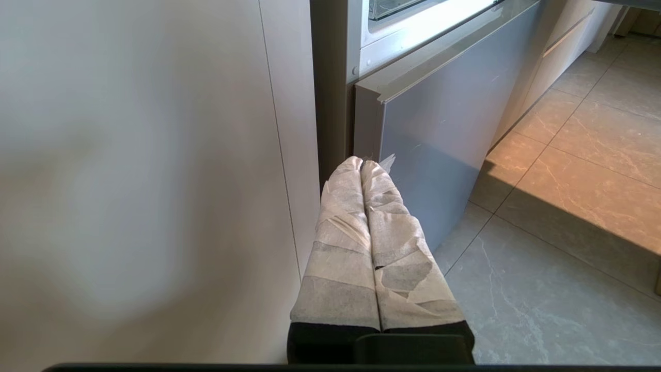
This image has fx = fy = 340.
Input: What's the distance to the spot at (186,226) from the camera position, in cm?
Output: 34.8 cm or so.
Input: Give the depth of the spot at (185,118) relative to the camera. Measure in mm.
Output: Its depth is about 289 mm.
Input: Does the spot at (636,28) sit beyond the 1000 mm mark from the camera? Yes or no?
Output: yes
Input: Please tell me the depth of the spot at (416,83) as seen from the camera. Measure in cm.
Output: That's 43.6 cm.
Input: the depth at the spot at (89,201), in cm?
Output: It's about 25.9 cm away.
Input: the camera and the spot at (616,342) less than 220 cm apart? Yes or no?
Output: yes
